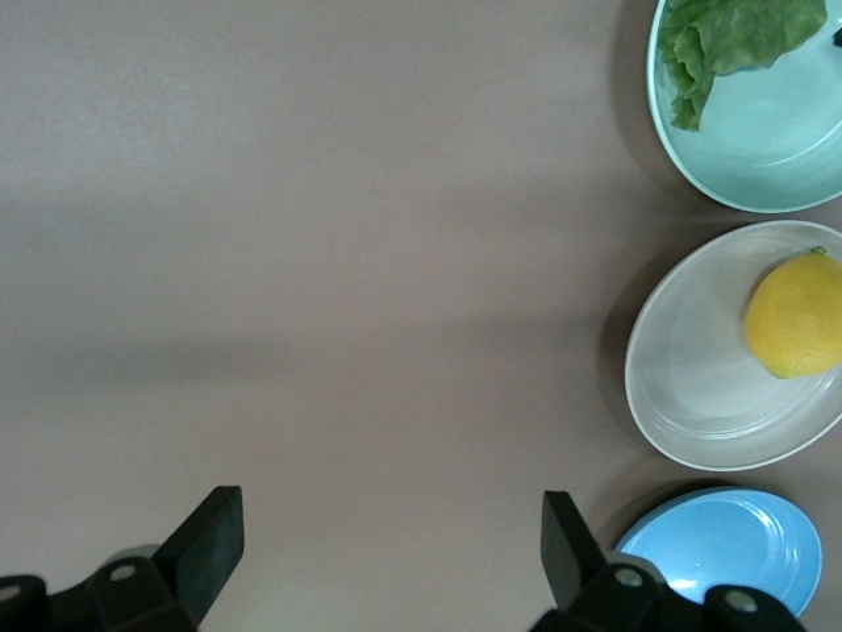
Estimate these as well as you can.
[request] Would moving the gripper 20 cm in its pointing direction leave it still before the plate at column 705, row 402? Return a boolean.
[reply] true
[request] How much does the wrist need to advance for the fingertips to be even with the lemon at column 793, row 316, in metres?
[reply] 0.17 m in the pointing direction.
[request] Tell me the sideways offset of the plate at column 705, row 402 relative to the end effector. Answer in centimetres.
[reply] It's 23 cm to the right.
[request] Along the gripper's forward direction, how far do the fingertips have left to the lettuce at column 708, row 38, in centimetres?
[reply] It's 16 cm.
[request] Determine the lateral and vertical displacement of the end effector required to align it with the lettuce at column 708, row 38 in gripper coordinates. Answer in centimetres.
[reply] The gripper should go 18 cm to the right and 22 cm up.
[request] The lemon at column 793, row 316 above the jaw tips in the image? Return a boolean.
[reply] True.
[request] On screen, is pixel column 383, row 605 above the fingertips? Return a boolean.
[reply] False.
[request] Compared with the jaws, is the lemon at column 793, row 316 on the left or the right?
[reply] I'm going with right.
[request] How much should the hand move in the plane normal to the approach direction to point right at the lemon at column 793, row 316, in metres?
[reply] Aligning the claw with the lemon at column 793, row 316 in the gripper's own frame takes 0.25 m to the right and 0.05 m up.
